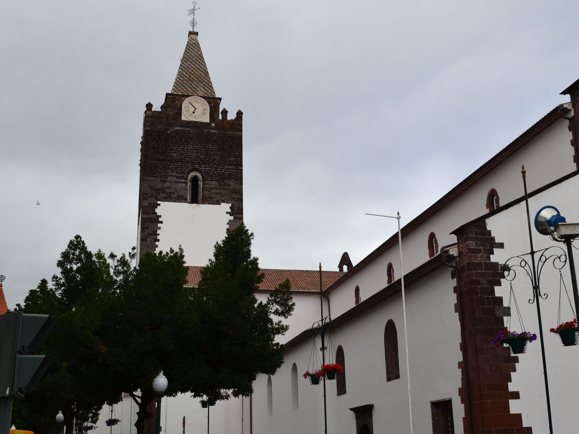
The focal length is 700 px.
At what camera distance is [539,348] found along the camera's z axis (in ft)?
52.0

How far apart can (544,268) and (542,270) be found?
0.23 feet

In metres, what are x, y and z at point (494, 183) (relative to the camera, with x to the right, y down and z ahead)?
(6.57, -1.08, 22.25)

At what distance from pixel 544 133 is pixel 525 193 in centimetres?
527

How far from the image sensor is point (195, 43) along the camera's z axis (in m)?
51.1

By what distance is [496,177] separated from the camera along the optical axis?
22.1 metres

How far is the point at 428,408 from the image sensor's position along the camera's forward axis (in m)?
18.3

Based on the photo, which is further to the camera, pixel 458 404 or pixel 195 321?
pixel 195 321

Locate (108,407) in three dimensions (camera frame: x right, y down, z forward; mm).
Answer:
(-12853, 13581, 51317)

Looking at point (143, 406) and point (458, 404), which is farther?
point (143, 406)

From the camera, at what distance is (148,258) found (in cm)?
2185

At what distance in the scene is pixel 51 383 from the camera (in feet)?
101

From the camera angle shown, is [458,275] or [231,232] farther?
[231,232]

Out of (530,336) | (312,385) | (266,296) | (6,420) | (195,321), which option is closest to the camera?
(6,420)

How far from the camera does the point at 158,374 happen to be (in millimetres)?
19513

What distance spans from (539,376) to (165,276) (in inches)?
437

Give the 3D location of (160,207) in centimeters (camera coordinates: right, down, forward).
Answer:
(-794, -61, 4437)

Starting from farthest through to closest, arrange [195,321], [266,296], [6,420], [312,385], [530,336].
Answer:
[266,296] > [312,385] > [195,321] > [530,336] > [6,420]

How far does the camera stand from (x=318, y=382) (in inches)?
859

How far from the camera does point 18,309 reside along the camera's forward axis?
831 cm

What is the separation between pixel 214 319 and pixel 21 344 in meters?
15.0

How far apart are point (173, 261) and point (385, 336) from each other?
7001 mm

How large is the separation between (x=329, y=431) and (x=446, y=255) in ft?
40.7
